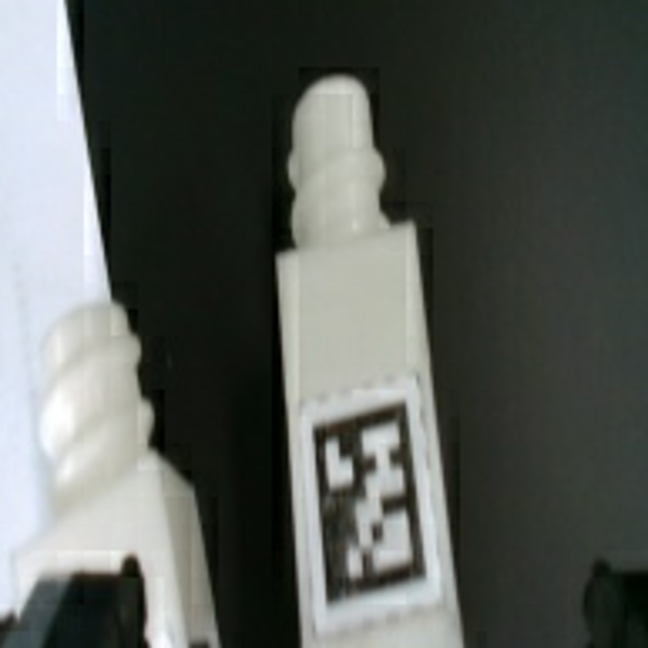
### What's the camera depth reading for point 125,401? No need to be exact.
Approx. 5 inches

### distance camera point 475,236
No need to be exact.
Approx. 6 inches

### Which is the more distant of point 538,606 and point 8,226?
Point 8,226

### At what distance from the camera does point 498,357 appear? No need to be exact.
Approx. 5 inches

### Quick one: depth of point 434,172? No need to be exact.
Approx. 6 inches

